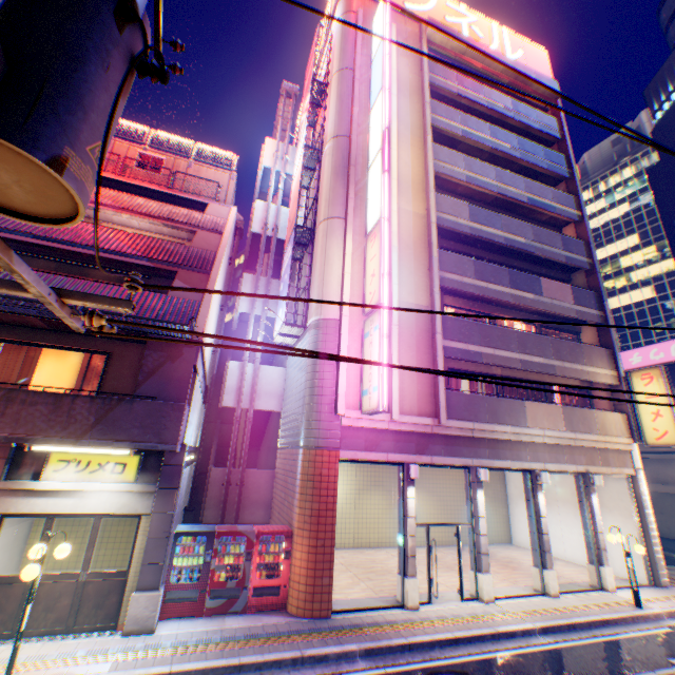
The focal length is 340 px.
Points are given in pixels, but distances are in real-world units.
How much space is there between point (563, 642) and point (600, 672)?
1.35 metres

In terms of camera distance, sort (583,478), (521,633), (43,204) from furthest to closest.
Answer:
1. (583,478)
2. (521,633)
3. (43,204)

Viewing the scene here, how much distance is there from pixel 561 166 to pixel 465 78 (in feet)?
25.5

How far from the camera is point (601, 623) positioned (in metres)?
10.4

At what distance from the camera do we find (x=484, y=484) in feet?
68.5

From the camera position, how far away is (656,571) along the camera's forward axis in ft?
45.4

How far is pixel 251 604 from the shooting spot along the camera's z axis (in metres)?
9.52

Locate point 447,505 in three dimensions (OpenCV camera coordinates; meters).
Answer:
(6.42, 9.81, 19.67)

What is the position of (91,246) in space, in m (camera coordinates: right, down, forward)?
(-8.48, -3.14, 11.62)

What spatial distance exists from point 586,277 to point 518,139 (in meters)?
8.95

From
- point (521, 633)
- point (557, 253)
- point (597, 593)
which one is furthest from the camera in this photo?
point (557, 253)

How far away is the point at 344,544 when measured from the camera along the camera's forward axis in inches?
677

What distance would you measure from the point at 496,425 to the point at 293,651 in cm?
975

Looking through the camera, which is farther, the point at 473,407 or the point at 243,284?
the point at 243,284

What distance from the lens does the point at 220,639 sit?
8078mm

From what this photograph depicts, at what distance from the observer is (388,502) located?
731 inches

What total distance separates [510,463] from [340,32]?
22.8 metres

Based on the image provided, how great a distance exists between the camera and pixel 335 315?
40.8ft

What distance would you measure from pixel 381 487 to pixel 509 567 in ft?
22.0

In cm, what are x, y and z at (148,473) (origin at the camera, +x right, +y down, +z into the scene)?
(-521, 373, 930)

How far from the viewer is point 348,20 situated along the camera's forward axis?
59.6ft

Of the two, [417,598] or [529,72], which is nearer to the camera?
[417,598]

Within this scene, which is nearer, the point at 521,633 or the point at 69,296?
the point at 69,296
